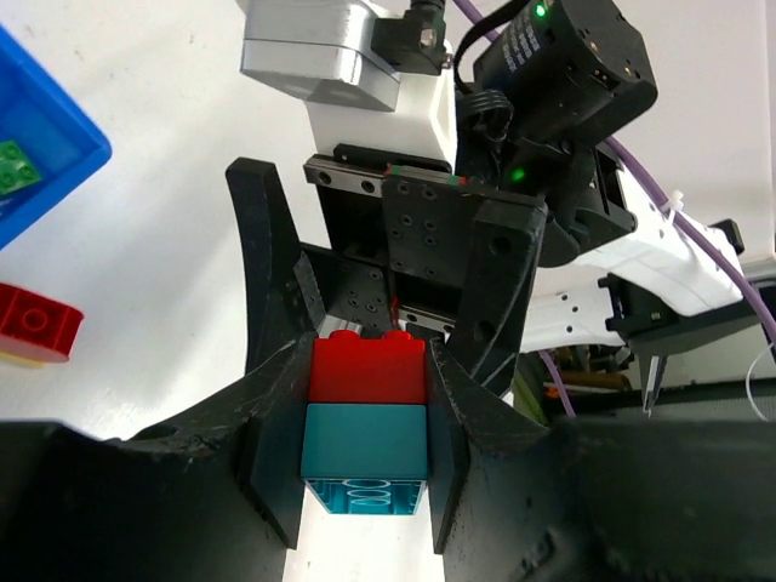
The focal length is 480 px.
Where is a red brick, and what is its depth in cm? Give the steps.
Pixel: (370, 367)
Opposite edges: (367, 403), (368, 339)
Size in pixels = sqrt((368 - 367)^2 + (403 - 339)^2) = 64 px
Real size ≈ 1.9 cm
Distance = focal length * real size / size in pixels = 480 * 1.9 / 64 = 14.2 cm
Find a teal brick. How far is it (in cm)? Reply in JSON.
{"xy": [365, 444], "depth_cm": 12.1}
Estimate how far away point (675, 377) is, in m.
3.717
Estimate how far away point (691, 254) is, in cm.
35.2
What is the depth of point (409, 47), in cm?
14.3
